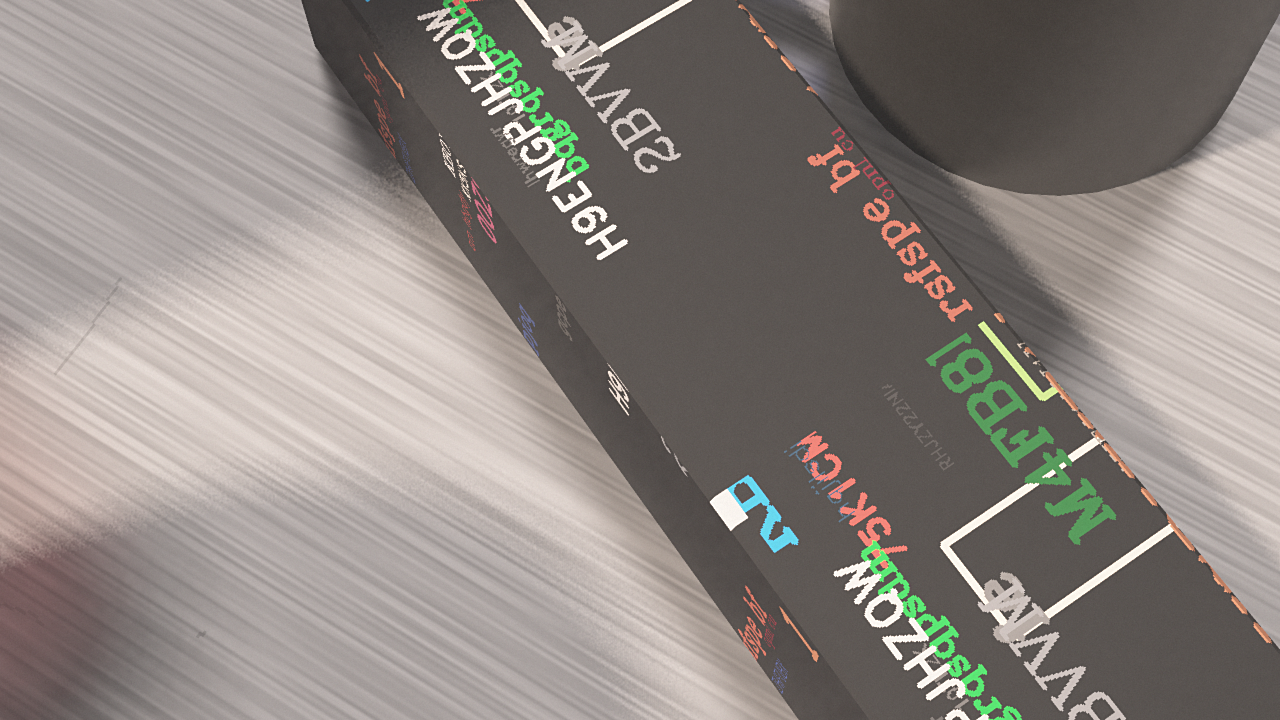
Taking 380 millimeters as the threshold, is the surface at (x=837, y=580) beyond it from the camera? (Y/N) N
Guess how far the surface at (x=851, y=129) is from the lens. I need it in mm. 288 millimeters
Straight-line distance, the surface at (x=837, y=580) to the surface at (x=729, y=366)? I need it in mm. 30 millimeters
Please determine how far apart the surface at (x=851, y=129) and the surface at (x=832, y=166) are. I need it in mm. 46 millimeters
